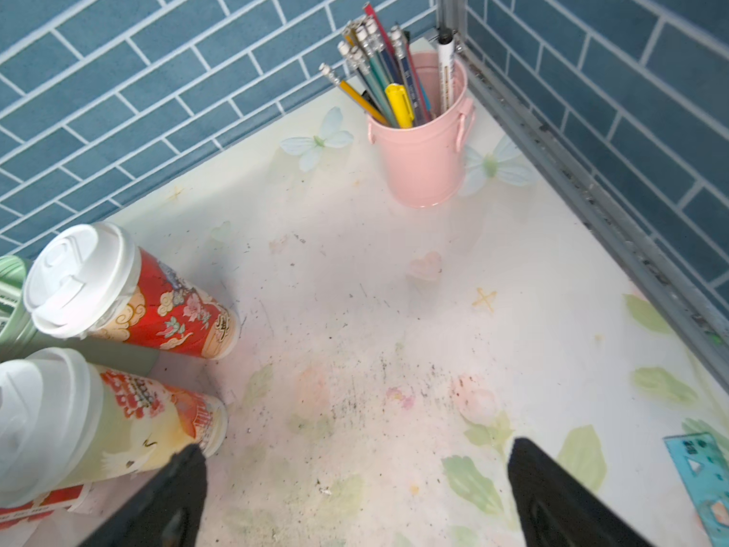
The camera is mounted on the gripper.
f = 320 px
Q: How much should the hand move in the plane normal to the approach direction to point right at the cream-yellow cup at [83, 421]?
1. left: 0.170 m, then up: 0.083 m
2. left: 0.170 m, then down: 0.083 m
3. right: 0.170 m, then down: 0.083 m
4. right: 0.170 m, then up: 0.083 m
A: 2. left: 0.170 m, then down: 0.083 m
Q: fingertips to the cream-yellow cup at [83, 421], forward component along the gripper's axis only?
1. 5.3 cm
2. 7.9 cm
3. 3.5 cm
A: 2. 7.9 cm
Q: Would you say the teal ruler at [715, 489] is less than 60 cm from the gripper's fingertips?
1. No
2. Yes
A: 2. Yes
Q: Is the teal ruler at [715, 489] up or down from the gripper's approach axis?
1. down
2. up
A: 1. down
